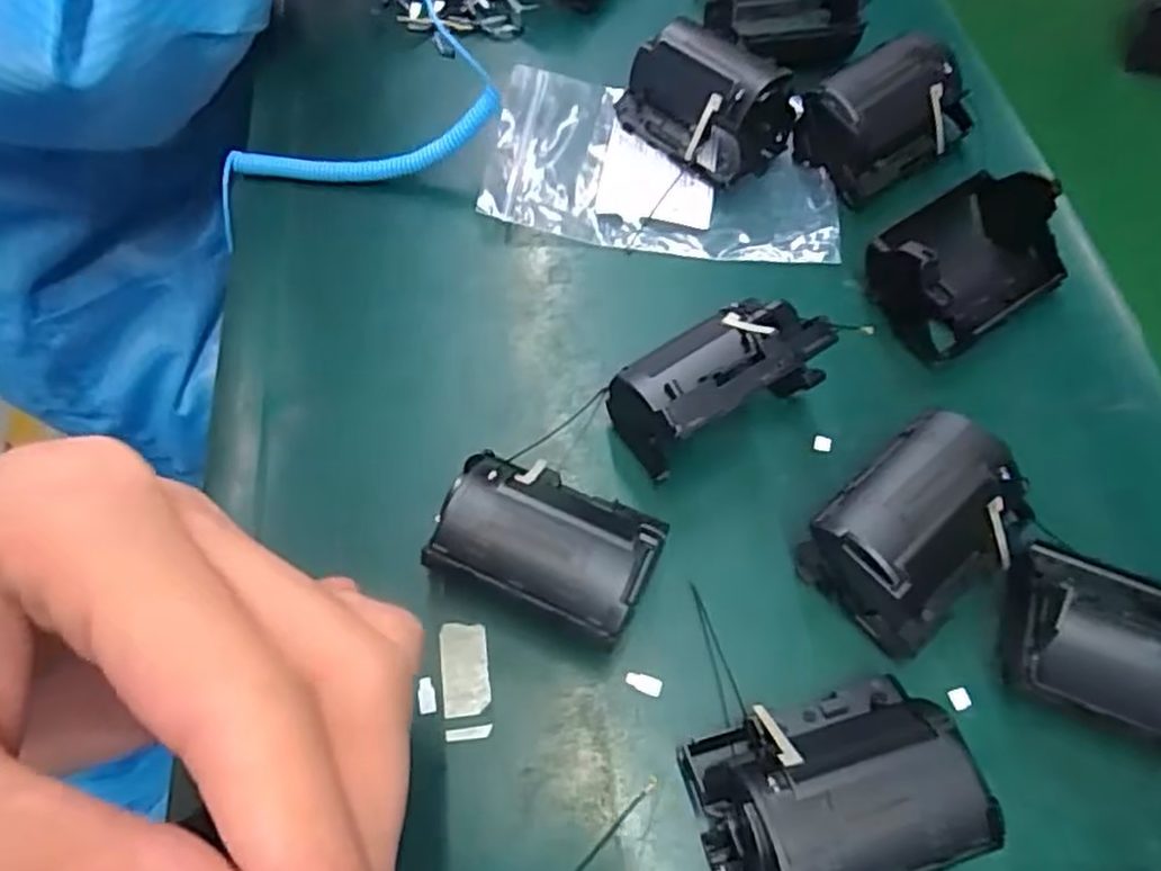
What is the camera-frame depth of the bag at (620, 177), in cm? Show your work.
Opposite edges: (493, 138), (839, 225)
Physical span across the view ~ 16.1 cm
Apparent span = sqrt((839 - 493)**2 + (225 - 138)**2) = 357 px
Focal length ~ 780 px
Distance = focal length * physical span / apparent span = 780 * 16.1 / 357 = 35.2 cm
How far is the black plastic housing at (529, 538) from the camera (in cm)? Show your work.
Opposite edges: (445, 496), (645, 588)
Physical span across the view ~ 7.0 cm
Apparent span = sqrt((645 - 445)**2 + (588 - 496)**2) = 220 px
Distance = focal length * physical span / apparent span = 780 * 7.0 / 220 = 24.8 cm
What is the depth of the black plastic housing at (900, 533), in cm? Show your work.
Opposite edges: (840, 608), (1007, 446)
Physical span across the view ~ 7.5 cm
Apparent span = sqrt((1007 - 840)**2 + (608 - 446)**2) = 233 px
Distance = focal length * physical span / apparent span = 780 * 7.5 / 233 = 25.1 cm
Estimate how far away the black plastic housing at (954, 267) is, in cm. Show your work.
Opposite edges: (878, 309), (1059, 183)
Physical span across the view ~ 8.7 cm
Apparent span = sqrt((1059 - 878)**2 + (309 - 183)**2) = 221 px
Distance = focal length * physical span / apparent span = 780 * 8.7 / 221 = 30.7 cm
